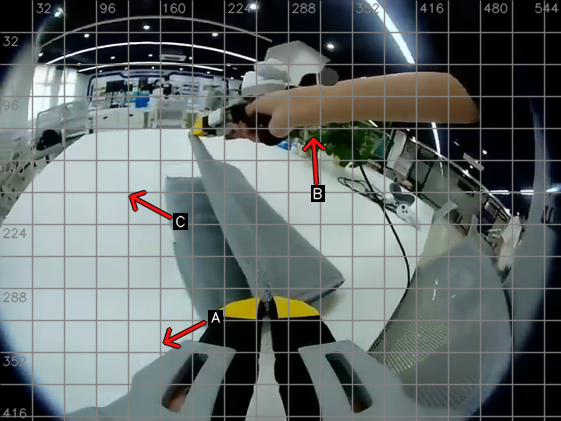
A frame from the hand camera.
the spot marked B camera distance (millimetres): 812
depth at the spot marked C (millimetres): 280
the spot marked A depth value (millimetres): 118
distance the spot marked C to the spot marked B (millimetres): 766
